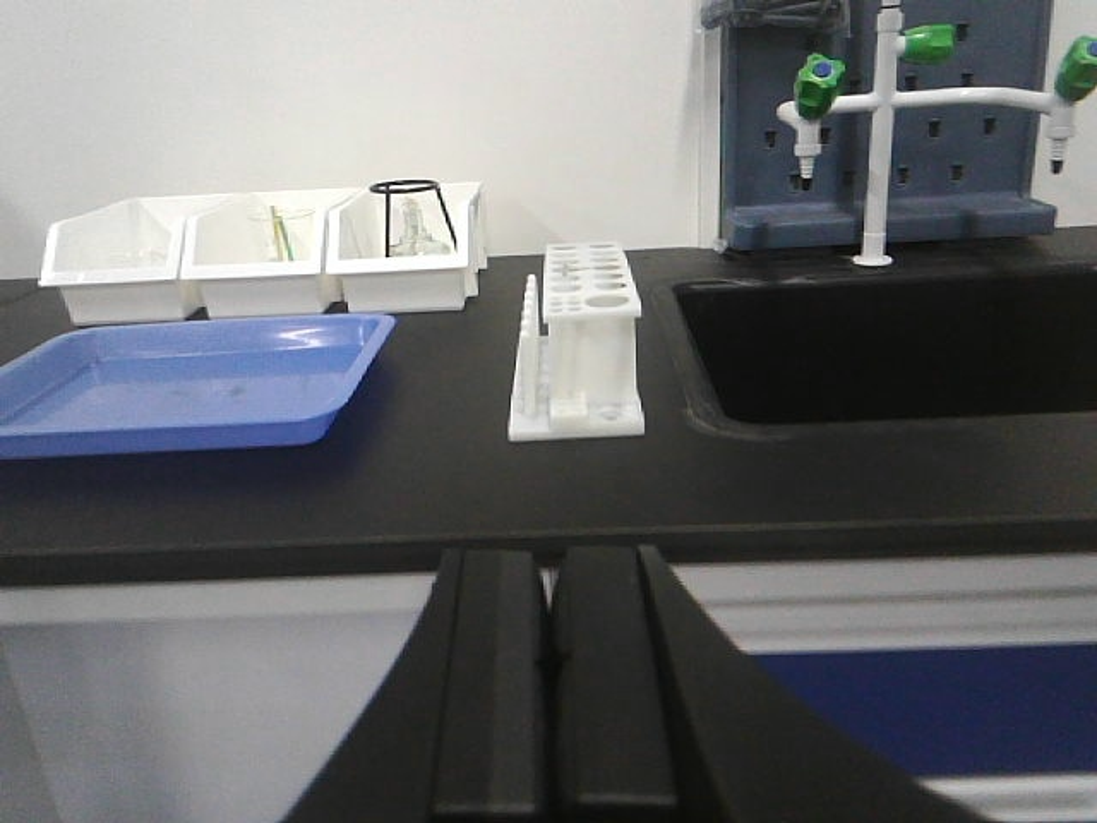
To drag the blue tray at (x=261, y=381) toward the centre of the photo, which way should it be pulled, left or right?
right

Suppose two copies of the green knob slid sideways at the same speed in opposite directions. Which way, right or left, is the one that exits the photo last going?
left

